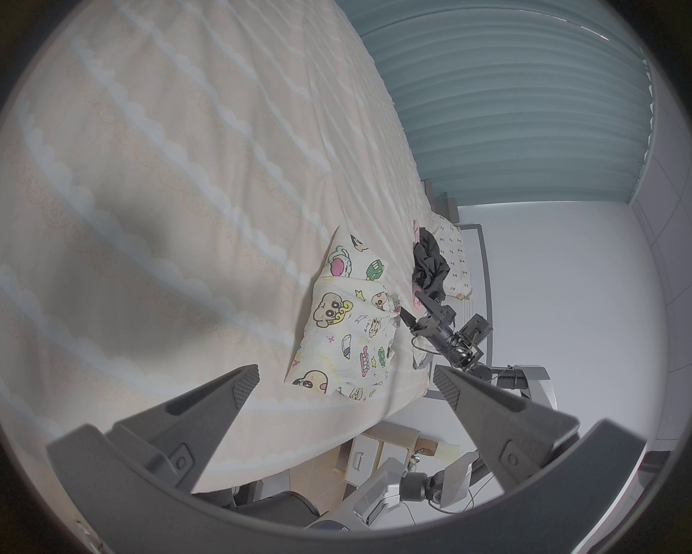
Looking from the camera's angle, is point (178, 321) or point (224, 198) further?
point (224, 198)

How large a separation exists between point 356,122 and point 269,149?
1.008ft

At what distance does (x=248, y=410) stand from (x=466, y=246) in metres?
1.80

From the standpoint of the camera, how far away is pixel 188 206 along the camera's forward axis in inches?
4.57

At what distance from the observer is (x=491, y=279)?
1257 millimetres

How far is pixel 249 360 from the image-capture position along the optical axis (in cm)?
16.1

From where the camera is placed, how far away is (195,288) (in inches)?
4.85

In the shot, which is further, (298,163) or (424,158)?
(424,158)

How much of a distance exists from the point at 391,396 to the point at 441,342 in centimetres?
28.3

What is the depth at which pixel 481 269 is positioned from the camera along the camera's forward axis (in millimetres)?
1324

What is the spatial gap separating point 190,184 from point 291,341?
188 millimetres

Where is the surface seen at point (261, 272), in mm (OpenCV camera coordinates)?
(-85, -5, 181)

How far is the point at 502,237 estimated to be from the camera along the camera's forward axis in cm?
133.9

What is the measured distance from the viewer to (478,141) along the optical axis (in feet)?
3.44

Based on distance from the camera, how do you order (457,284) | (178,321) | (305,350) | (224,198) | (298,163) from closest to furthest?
(178,321), (224,198), (305,350), (298,163), (457,284)

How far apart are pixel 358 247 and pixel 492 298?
144.7 cm

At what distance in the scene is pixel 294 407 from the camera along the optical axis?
7.94 inches

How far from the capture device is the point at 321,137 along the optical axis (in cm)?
26.2

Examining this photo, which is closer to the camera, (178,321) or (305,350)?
(178,321)

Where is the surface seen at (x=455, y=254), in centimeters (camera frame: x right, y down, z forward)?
(88.3, -17.8, 135.7)

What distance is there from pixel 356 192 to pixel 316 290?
23.7 cm

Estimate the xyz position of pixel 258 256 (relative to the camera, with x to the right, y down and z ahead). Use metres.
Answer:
(-0.087, -0.021, 0.178)

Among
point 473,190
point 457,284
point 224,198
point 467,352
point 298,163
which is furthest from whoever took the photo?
point 473,190
